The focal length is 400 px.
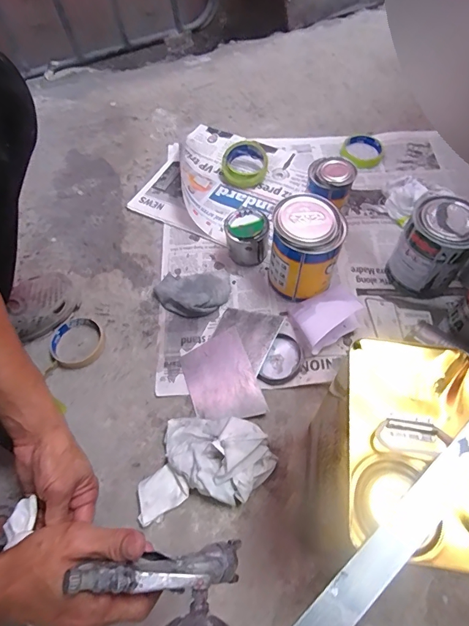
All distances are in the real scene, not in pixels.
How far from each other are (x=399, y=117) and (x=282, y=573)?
94.6 centimetres

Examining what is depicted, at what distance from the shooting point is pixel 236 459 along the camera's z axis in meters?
0.479

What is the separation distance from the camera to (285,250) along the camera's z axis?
0.571 metres

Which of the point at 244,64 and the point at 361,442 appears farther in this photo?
the point at 244,64

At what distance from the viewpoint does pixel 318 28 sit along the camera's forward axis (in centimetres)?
111.9

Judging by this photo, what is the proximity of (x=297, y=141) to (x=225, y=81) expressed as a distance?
0.990 feet

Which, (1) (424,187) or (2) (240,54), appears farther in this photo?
(2) (240,54)

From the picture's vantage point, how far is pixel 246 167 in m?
0.824

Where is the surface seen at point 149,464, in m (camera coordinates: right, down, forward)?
(-0.115, 0.203, 0.531)

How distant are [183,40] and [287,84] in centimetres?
30.0

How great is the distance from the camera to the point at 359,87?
967 millimetres

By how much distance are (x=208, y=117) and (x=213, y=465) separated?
77.4 centimetres

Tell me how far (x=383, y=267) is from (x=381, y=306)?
0.087 meters

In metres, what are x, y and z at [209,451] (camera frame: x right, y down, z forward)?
(-0.031, 0.176, 0.502)

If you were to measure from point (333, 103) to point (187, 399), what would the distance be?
0.794 m

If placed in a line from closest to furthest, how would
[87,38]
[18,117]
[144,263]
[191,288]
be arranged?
[18,117] → [191,288] → [144,263] → [87,38]

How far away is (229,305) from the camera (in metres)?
0.650

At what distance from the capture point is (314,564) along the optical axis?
0.471 meters

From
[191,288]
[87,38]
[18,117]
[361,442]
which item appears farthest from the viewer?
[87,38]

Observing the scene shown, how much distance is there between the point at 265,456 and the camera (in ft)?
1.674

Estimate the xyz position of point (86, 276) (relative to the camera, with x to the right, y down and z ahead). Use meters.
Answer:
(-0.262, -0.065, 0.702)

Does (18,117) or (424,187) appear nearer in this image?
(18,117)

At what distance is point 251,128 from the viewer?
896mm
